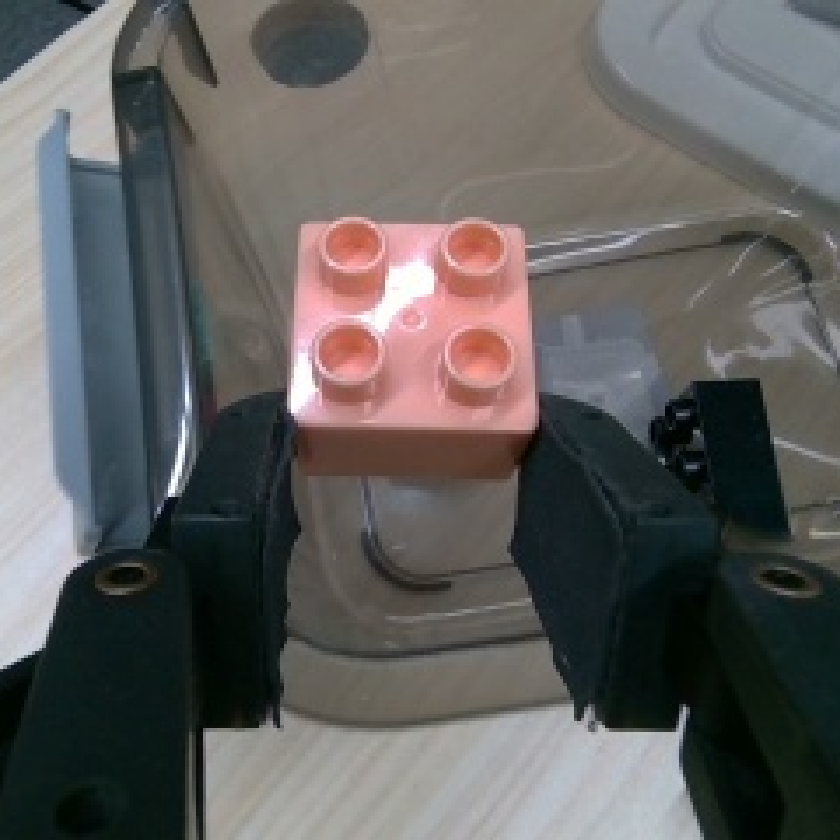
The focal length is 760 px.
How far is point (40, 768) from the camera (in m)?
0.05
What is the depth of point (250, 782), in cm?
22.7
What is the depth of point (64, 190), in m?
0.15
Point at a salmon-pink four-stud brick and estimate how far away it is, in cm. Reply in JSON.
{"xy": [411, 397], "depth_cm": 9.8}
